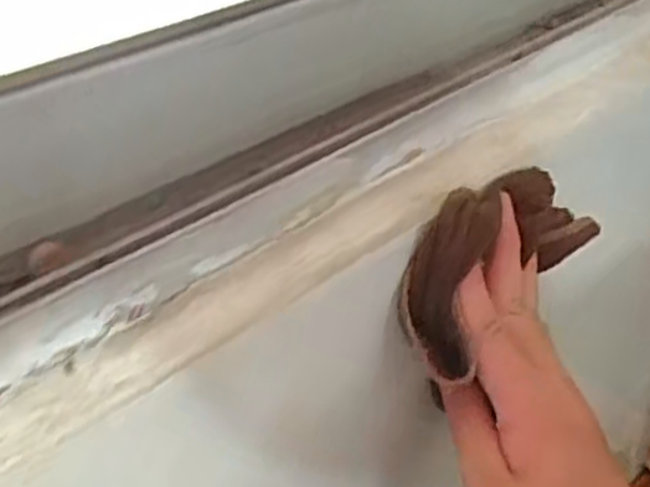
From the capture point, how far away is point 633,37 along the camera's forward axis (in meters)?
0.474

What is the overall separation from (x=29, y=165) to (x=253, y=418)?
13.0cm

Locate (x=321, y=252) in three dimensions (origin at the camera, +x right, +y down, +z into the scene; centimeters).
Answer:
(-0.1, 0.4, 33.6)

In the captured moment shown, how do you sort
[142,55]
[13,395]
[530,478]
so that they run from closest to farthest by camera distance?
1. [13,395]
2. [142,55]
3. [530,478]

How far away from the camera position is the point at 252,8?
350 millimetres

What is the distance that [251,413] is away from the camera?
324mm

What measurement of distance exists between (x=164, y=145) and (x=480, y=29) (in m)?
0.222

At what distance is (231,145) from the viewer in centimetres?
36.7

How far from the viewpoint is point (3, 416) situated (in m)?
0.260

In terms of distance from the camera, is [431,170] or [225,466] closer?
[225,466]

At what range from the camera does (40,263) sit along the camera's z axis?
295 millimetres

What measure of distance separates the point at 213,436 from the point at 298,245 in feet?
0.270

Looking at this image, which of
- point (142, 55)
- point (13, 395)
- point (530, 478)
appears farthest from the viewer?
point (530, 478)

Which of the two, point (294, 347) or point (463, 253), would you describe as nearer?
point (294, 347)

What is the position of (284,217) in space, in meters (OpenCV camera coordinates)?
(-0.016, -0.011, 0.329)

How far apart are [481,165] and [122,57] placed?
182 millimetres

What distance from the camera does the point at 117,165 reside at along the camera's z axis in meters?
0.324

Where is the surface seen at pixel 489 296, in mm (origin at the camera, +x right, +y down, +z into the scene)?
(74, 24, 366)

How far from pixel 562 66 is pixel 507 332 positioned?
15.8 cm

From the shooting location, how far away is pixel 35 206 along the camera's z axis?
0.987 feet

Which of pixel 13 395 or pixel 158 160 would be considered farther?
pixel 158 160

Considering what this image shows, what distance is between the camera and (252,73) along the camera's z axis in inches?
14.39

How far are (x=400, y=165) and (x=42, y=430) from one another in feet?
0.621
